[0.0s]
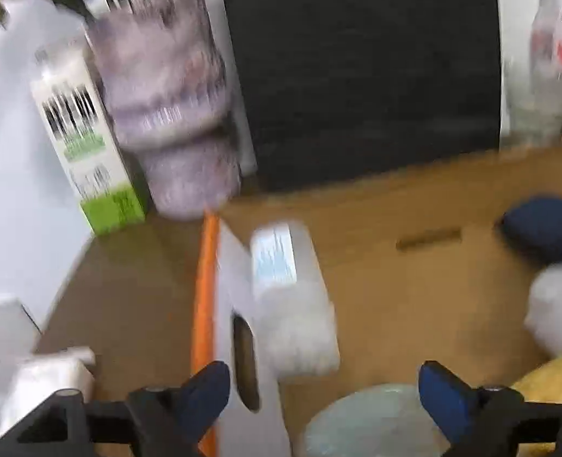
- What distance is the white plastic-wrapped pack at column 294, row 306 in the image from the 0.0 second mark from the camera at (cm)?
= 21.9
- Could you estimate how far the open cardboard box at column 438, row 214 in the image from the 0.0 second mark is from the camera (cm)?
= 31.0
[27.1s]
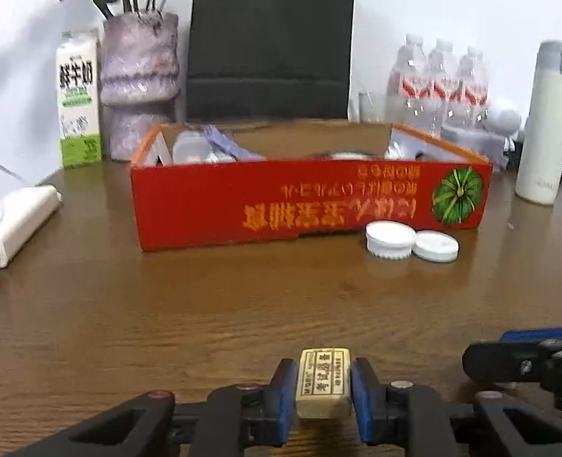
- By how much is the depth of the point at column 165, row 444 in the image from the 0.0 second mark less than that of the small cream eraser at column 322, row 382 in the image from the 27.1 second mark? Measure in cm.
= 6.3
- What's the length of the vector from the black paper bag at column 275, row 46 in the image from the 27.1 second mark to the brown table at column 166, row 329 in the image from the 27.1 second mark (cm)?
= 49.2
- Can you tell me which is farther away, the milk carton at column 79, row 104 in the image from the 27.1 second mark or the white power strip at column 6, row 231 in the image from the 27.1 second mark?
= milk carton
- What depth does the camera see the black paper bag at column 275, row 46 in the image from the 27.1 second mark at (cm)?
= 58.1
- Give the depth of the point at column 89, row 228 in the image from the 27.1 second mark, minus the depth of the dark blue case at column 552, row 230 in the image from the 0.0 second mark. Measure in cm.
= 10.9
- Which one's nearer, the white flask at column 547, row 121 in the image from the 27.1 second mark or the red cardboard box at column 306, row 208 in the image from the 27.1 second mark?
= red cardboard box
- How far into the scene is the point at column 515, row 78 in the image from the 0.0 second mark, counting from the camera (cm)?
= 37.4
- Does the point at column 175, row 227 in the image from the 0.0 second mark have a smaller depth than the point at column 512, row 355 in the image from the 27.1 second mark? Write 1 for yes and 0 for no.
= 0
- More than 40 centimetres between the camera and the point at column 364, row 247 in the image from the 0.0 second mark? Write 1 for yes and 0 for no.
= 0
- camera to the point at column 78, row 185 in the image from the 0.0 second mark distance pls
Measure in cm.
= 43.3
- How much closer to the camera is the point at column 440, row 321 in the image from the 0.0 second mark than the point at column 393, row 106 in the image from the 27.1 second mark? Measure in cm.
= 43.3
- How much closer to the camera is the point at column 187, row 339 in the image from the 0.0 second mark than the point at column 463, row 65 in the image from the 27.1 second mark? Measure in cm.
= 39.6
